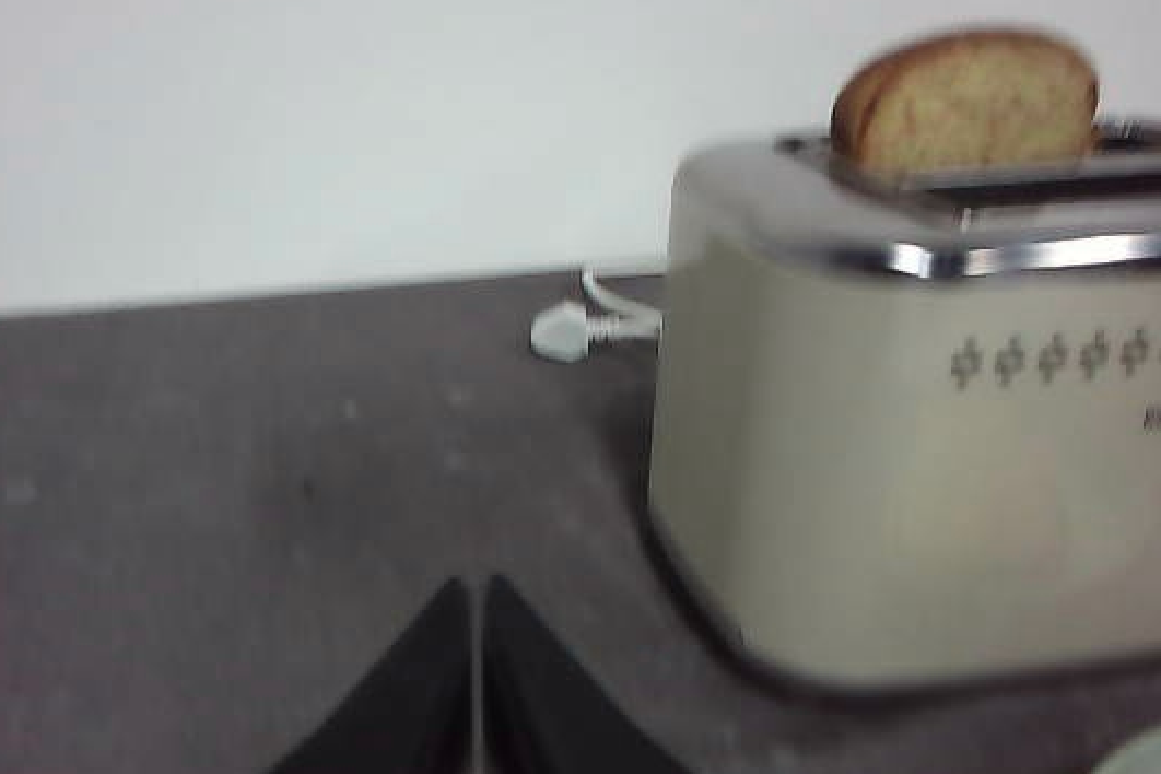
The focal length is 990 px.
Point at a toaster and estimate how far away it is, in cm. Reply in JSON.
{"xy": [899, 499], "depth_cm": 31.3}
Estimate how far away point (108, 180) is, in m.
0.70
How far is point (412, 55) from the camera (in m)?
0.71
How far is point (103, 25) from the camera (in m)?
0.66
